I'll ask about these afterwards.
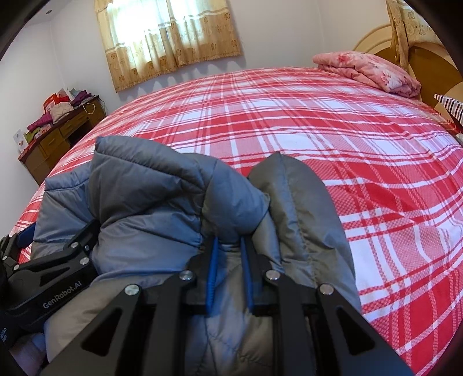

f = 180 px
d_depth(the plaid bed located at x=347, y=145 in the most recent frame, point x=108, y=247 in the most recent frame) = 0.094 m.
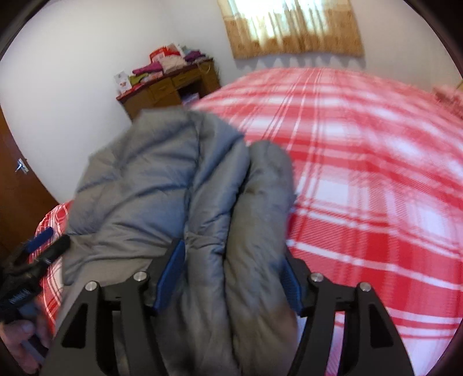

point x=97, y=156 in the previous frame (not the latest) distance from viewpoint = 0.121 m.
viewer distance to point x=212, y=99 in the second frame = 0.600 m.
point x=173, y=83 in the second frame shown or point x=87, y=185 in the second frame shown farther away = Point x=173, y=83 in the second frame shown.
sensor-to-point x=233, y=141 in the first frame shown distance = 0.252 m.
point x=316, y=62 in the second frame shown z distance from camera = 1.211 m.
